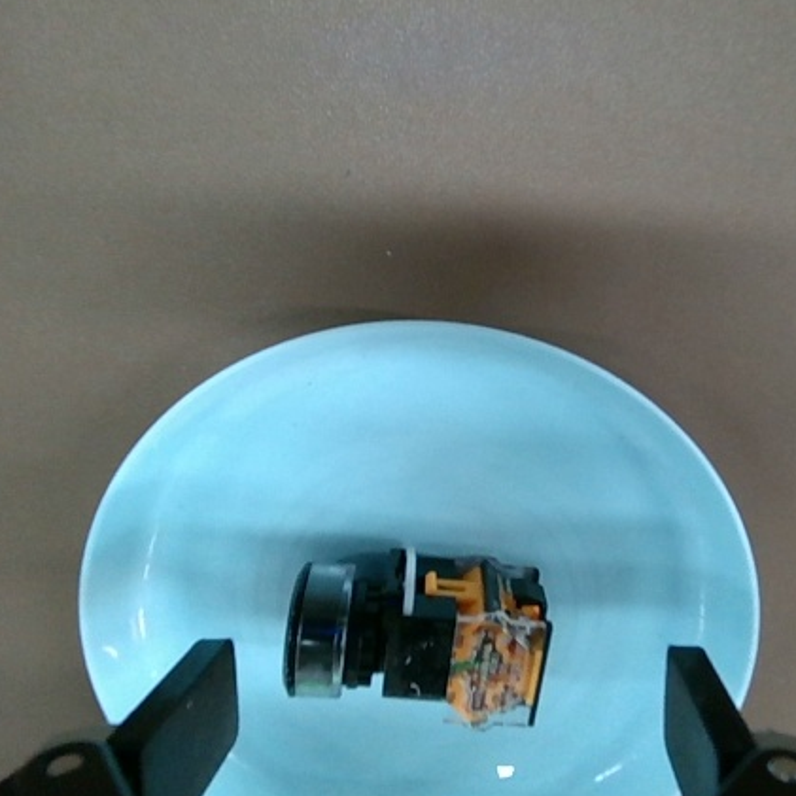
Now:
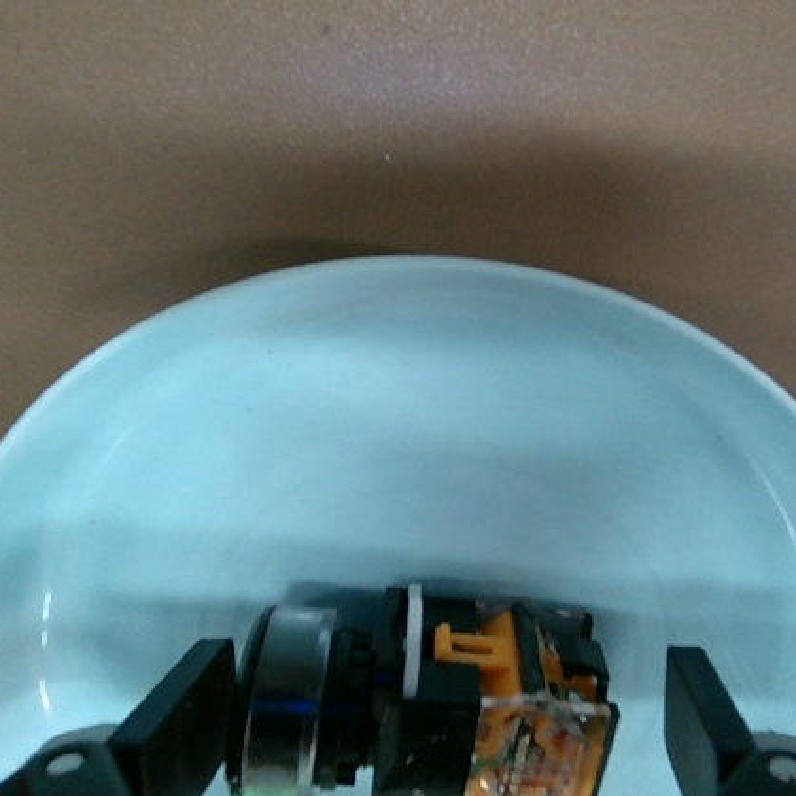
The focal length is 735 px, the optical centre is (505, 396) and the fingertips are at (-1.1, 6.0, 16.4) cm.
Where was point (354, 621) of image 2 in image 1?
[368, 572]
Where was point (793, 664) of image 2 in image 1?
[685, 596]
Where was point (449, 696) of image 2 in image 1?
[434, 614]
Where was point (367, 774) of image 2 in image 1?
[379, 678]
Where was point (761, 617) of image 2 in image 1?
[659, 564]
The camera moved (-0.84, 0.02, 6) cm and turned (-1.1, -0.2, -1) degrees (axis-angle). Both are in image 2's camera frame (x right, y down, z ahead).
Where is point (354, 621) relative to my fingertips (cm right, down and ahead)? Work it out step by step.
In image 1: (368, 572)
Lens distortion: small
Without the rotation = (368, 572) rotated by (1.1, 0.2, 1) degrees = (368, 555)
Disparity in y = 555 − 621 = -66 px
Pixels from centre = 555 − 396 = 159 px
Depth = (focal length × move down − pixels from centre × move ahead) ÷ disparity = (735 × 0.02 − 159 × 6) ÷ (-66) = (14.7 − 954) ÷ (-66) = -939.3 ÷ (-66) = 14.2 cm
Right of the camera = (x − centre x) × depth ÷ focal length = (354 − 505) × 14.2 ÷ 735 = -2.9 cm
Down from the camera = (y − centre y) × depth ÷ focal length = (621 − 396) × 14.2 ÷ 735 = 4.3 cm
Offset = (right, down, depth) − fingertips = (-2.9, 4.3, 14.2) − (-1.1, 6.0, 16.4) = (-1.8, -1.7, -2.2) cm
If I closed now, would that point be between the fingertips? no
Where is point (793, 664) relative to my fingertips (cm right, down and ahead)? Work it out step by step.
In image 1: (685, 596)
Lens distortion: small
Without the rotation = (685, 596) rotated by (1.1, 0.2, 1) degrees = (683, 584)
Disparity in x = 683 − 793 = -110 px
Pixels from centre = 683 − 505 = 178 px
Depth = (focal length × move right − pixels from centre × move ahead) ÷ disparity = (735 × (-0.84) − 178 × 6) ÷ (-110) = (-617.4 − 1068) ÷ (-110) = -1685.4 ÷ (-110) = 15.3 cm
Right of the camera = (x − centre x) × depth ÷ focal length = (793 − 505) × 15.3 ÷ 735 = 6.0 cm
Down from the camera = (y − centre y) × depth ÷ focal length = (664 − 396) × 15.3 ÷ 735 = 5.6 cm
Offset = (right, down, depth) − fingertips = (6.0, 5.6, 15.3) − (-1.1, 6.0, 16.4) = (7.1, -0.4, -1.1) cm
If I closed now, would that point be between the fingertips? no
